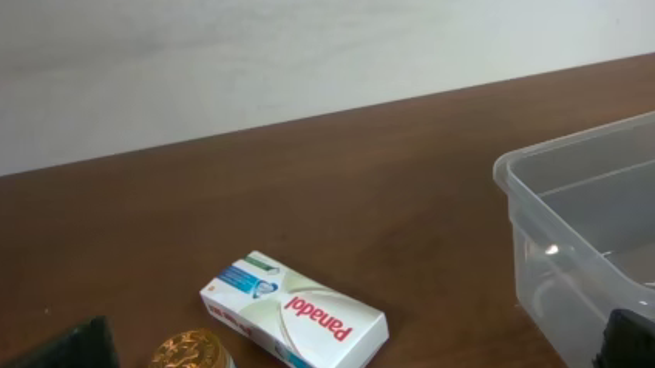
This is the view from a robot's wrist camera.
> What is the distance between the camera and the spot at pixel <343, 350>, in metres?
0.280m
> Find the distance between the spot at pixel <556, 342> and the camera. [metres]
0.278m
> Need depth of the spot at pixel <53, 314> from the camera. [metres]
0.394m
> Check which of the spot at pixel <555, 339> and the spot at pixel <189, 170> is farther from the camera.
the spot at pixel <189, 170>
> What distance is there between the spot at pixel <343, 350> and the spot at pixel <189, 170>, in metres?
0.336m
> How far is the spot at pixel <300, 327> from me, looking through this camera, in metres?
0.298m
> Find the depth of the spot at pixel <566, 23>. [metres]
0.589m
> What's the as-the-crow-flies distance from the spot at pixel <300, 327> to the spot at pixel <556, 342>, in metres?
0.147m
